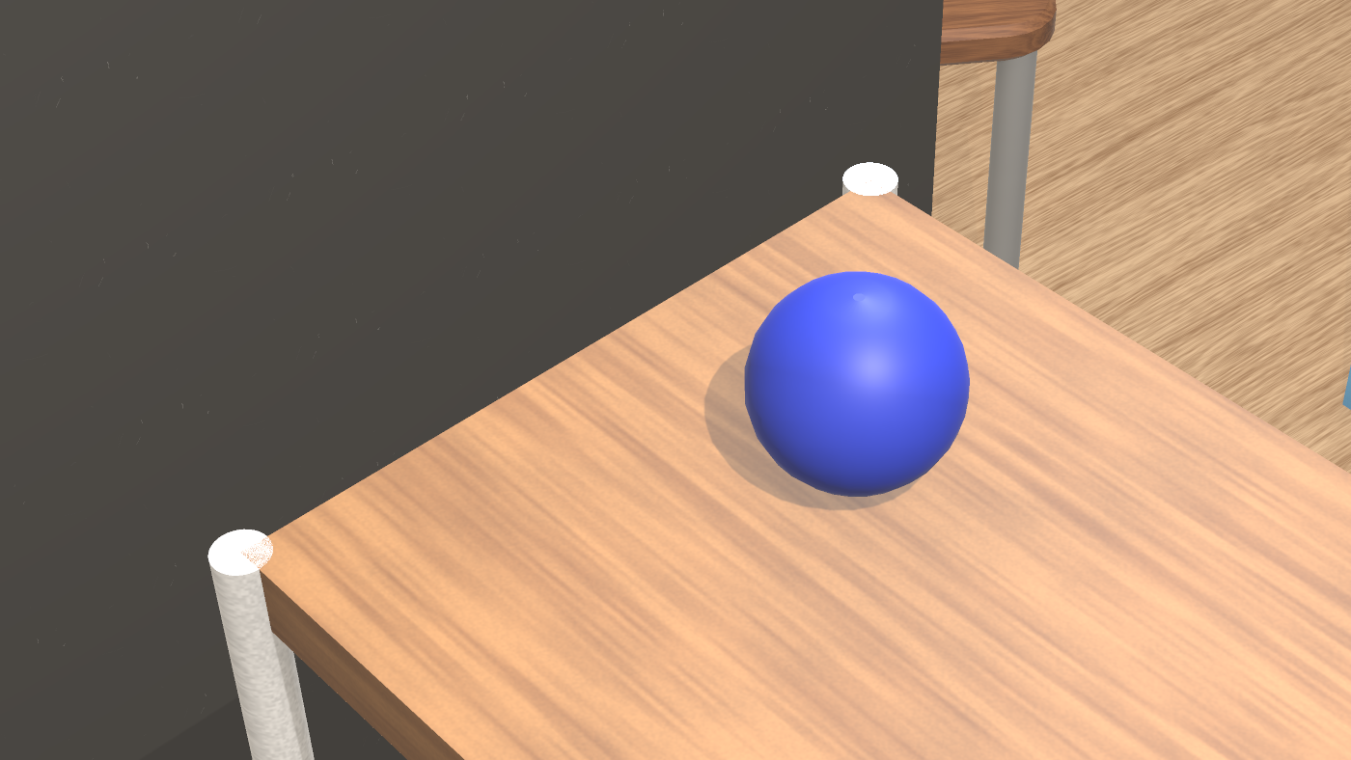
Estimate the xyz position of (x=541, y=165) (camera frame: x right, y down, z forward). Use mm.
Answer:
(-39, -63, 720)

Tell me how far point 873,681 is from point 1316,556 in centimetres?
8.3

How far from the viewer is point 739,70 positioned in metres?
0.753

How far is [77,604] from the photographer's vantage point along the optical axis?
27.37 inches

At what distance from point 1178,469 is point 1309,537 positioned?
0.089ft

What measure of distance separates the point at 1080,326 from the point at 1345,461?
162.9 centimetres

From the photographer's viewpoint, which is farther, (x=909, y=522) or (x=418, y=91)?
(x=418, y=91)

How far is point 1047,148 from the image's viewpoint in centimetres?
236.4

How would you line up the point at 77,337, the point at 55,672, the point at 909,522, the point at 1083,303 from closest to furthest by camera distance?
the point at 909,522 → the point at 77,337 → the point at 55,672 → the point at 1083,303

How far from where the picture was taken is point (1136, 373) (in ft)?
1.521

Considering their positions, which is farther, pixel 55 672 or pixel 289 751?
pixel 55 672

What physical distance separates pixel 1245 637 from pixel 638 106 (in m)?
0.359

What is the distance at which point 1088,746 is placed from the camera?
397mm

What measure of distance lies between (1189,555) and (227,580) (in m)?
0.169

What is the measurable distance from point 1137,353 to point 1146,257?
1803 millimetres

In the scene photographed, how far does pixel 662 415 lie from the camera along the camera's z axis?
0.459 meters

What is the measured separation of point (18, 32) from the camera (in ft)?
1.914

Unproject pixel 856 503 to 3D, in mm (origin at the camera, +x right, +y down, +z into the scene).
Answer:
(32, 22, 440)

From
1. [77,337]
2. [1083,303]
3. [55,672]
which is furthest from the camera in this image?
[1083,303]

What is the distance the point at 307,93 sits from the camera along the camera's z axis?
2.130ft

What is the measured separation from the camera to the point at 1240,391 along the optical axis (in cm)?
209.8

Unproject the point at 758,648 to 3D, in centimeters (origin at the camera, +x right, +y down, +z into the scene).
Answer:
(1.4, 4.5, 41.4)
